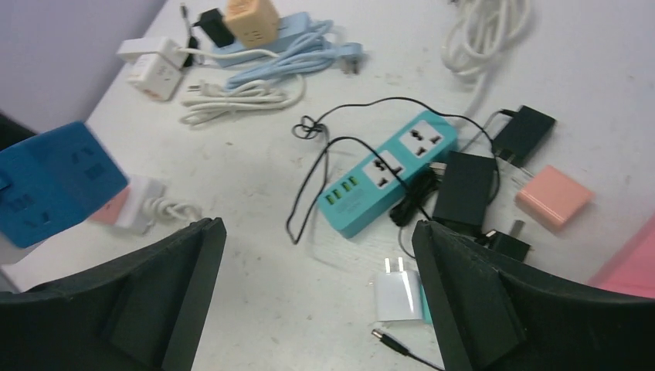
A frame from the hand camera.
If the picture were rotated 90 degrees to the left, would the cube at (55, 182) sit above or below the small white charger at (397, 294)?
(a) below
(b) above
(a)
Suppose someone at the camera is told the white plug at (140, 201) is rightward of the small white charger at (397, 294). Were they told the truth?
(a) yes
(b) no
(b)
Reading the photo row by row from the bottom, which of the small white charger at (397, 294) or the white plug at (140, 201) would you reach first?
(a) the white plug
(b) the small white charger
(b)
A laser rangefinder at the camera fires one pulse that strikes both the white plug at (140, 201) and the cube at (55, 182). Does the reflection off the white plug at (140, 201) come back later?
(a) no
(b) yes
(b)
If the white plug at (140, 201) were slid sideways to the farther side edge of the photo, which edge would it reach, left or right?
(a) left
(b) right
(b)
